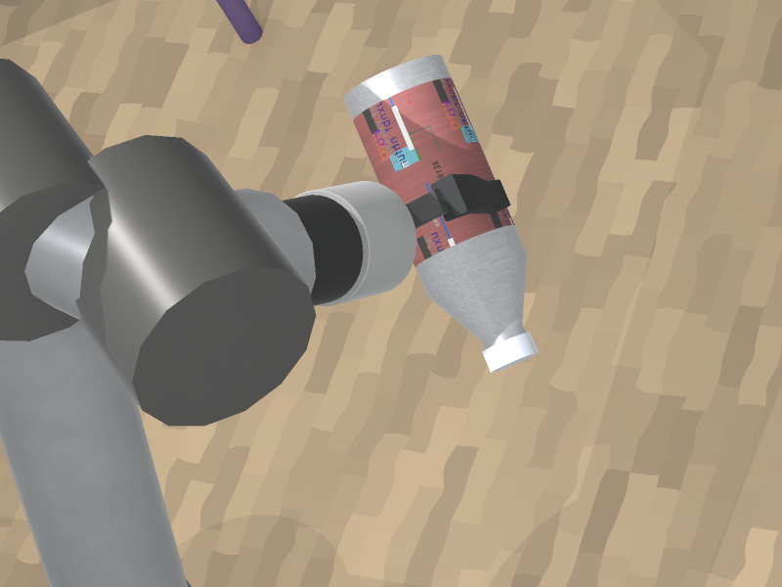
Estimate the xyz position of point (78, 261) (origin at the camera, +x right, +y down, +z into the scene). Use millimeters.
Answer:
(-157, -16, 1546)

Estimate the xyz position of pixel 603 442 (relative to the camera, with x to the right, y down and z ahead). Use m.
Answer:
(0.220, 0.155, 3.192)

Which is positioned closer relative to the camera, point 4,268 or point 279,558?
point 4,268

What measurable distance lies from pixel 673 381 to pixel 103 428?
157.1 cm

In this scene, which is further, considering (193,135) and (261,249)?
(193,135)

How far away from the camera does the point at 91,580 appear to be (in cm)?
178.7

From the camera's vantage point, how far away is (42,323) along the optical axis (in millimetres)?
1594

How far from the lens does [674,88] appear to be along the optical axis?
3405mm

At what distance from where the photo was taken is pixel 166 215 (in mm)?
1533

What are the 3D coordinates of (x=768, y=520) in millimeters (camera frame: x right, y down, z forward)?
(378, 227, 3077)

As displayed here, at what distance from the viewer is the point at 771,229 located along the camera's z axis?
10.701 feet

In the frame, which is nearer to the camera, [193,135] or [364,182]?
[364,182]

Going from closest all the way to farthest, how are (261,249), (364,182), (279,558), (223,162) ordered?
(261,249), (364,182), (279,558), (223,162)

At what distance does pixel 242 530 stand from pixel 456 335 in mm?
312

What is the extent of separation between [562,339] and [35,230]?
1.769 m

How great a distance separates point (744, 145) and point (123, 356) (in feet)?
6.205

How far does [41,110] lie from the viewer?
5.215ft

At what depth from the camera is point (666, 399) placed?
3.194m

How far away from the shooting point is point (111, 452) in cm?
171.6

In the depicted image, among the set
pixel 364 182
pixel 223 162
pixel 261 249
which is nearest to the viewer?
pixel 261 249

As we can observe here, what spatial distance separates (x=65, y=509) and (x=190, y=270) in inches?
11.02

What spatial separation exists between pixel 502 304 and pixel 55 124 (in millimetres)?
319

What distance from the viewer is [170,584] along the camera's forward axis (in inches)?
72.04
